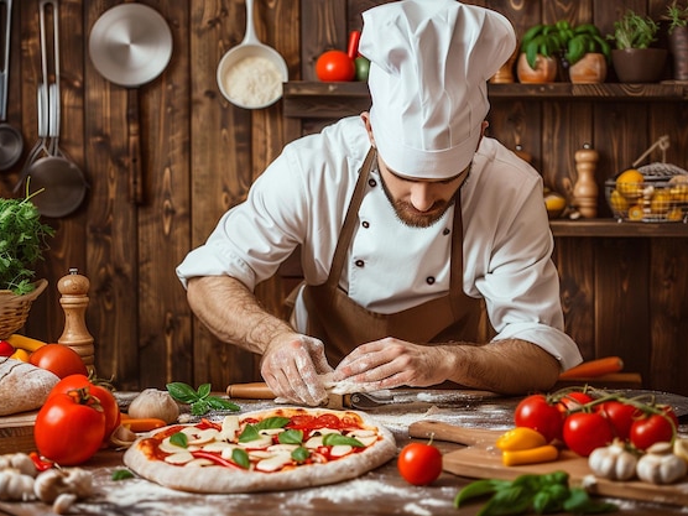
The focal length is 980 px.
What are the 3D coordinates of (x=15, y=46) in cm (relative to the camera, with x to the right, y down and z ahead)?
(-134, -86, 397)

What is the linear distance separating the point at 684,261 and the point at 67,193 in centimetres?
251

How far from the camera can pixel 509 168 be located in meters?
2.68

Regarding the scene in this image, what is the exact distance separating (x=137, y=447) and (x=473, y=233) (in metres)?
1.22

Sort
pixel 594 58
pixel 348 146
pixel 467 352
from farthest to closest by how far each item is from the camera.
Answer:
pixel 594 58 > pixel 348 146 > pixel 467 352

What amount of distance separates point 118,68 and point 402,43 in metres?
2.00

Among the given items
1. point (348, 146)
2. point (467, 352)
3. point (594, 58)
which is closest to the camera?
point (467, 352)

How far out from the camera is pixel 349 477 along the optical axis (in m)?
1.63

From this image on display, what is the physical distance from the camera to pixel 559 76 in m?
3.85

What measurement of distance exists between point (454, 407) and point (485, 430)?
0.32m

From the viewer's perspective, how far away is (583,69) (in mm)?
3707

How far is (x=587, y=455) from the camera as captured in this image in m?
1.66

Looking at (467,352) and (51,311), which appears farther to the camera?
(51,311)

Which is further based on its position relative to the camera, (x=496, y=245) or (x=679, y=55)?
(x=679, y=55)

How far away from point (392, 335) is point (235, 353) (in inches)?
56.0

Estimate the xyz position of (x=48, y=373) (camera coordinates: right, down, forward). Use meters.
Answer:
(-0.58, 0.23, 1.92)

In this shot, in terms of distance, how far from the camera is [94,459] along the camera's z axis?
175 centimetres

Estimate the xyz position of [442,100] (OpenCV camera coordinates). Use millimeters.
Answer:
(227, -362, 2263)

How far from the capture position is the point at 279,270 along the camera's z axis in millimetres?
3382

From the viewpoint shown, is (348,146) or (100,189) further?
(100,189)

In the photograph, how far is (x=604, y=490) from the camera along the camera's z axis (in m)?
1.52

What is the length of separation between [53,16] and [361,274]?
2.01m

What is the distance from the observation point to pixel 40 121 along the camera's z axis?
3.93m
